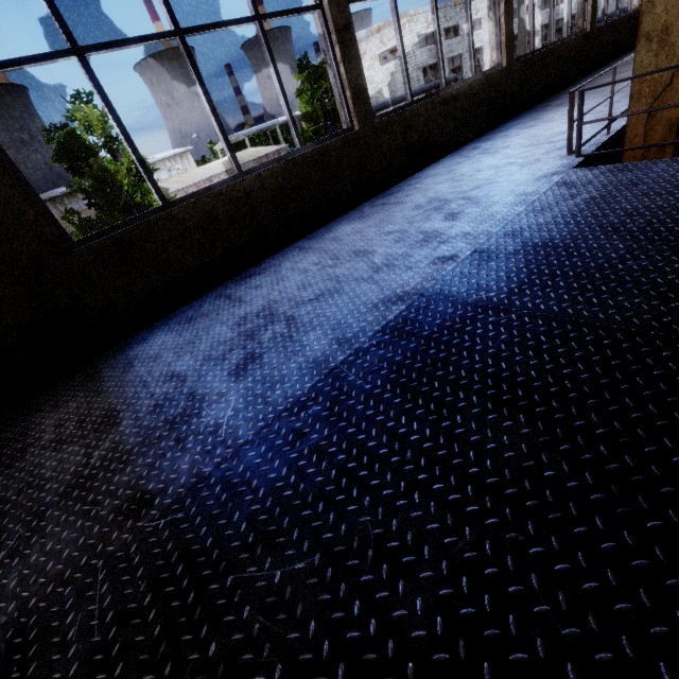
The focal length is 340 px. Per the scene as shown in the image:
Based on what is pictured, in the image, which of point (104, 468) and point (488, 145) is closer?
point (104, 468)

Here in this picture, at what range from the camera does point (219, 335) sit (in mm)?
2822

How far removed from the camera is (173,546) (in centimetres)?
134

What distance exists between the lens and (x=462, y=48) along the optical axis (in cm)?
3759

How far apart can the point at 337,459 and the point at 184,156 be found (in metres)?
49.8

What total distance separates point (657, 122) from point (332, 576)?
531 centimetres

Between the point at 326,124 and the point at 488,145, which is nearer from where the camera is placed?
the point at 488,145

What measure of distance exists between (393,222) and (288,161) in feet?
4.96

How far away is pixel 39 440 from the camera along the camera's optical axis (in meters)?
2.34

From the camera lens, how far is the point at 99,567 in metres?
1.37

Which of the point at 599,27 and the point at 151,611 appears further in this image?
the point at 599,27

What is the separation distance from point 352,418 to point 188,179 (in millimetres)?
27582

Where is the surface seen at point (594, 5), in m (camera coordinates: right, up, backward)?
(6.07, 7.93, -8.07)

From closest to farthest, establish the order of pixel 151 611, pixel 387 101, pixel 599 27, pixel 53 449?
pixel 151 611 → pixel 53 449 → pixel 599 27 → pixel 387 101

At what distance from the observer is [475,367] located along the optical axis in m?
1.61

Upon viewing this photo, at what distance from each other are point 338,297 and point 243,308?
1.00 meters

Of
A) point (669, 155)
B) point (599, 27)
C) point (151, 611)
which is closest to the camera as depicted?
point (151, 611)

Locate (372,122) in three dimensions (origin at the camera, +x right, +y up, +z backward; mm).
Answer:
(471, 3056, -4781)

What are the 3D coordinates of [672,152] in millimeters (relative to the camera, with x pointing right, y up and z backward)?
(3637, 2048, -3713)

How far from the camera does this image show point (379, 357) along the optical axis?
1.91 metres

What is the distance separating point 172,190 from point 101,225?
269 inches

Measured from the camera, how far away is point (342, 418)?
1.61 meters

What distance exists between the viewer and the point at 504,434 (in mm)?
1282
